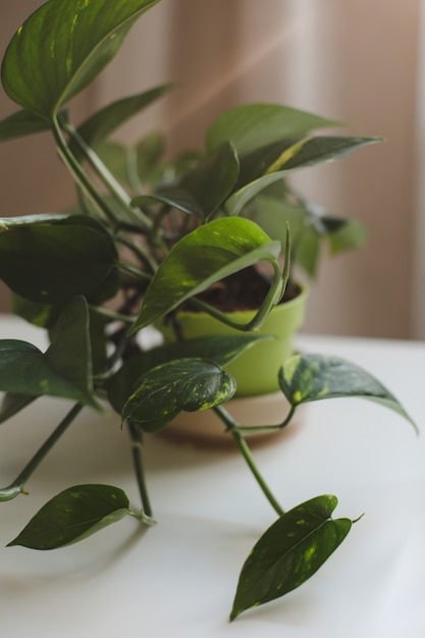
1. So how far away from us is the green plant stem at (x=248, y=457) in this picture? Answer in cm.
78.2 cm
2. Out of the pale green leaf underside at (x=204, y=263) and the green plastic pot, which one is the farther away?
the green plastic pot
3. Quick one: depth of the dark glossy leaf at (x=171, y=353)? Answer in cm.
83.3 cm
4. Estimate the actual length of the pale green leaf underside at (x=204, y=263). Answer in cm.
9.3 cm
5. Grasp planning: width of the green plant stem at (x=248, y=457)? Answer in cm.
0.5 cm
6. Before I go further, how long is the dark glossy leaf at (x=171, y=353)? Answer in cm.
11.7 cm
